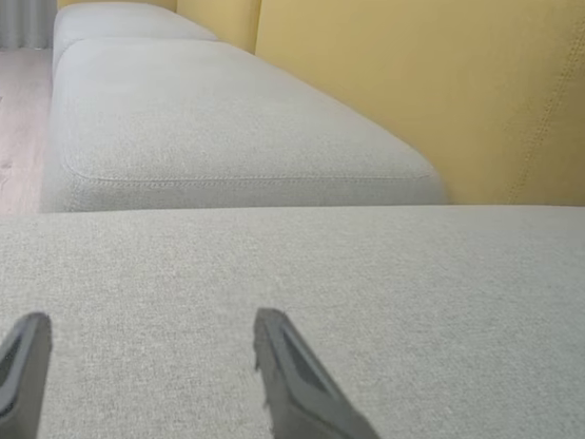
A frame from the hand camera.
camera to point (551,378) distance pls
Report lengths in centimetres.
Approximately 32 cm.
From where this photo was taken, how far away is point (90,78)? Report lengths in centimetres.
It's roughly 99 cm from the lens.
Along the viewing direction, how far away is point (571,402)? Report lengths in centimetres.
Roughly 31 cm.
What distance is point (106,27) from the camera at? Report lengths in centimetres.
That's 179 cm.
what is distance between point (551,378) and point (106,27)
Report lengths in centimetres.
Approximately 183 cm.
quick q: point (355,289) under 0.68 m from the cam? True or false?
True.
